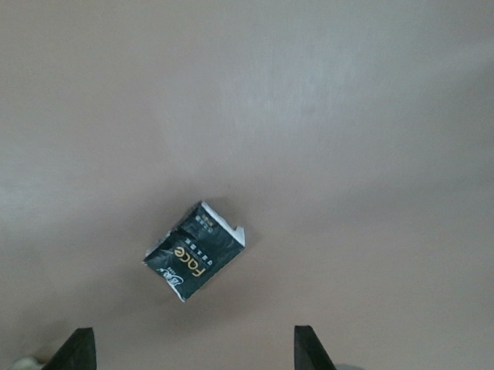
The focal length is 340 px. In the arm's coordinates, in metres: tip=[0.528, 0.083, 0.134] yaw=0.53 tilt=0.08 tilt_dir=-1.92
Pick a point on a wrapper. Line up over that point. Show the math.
Wrapper: pixel (193, 250)
Going straight down, the gripper lands at: (211, 257)
Offset right in the picture: about -0.015 m
Offset up in the picture: about 0.006 m
Picture right, in the arm's axes = (cos(yaw), sin(yaw)) = (cos(0.53), sin(0.53)) = (0.863, 0.506)
Picture up, in the arm's axes = (-sin(yaw), cos(yaw)) = (-0.506, 0.863)
Move = offset right * picture right + offset up * picture up = -0.015 * (0.863, 0.506) + 0.006 * (-0.506, 0.863) = (-0.016, -0.002) m
Goal = tip + move = (0.528, 0.083) + (-0.016, -0.002) = (0.512, 0.081) m
Length of the move = sqrt((-0.016)^2 + (-0.002)^2) = 0.016 m
Lined up to begin with (within 0.02 m)? 0.016 < 0.02, so yes
